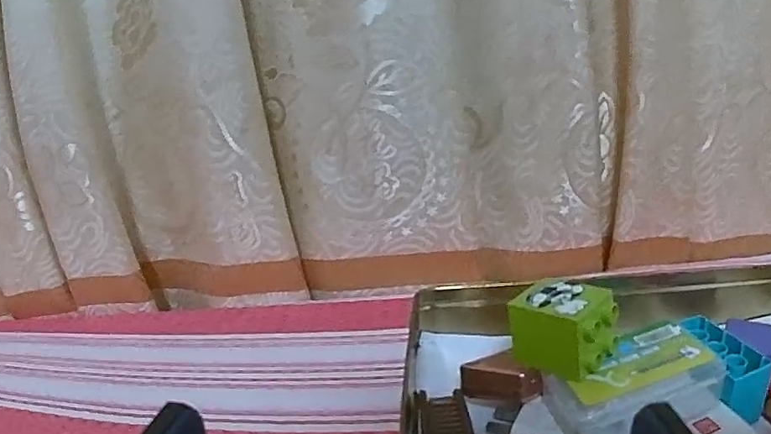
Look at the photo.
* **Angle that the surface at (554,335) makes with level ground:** 87 deg
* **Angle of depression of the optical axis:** 15 deg
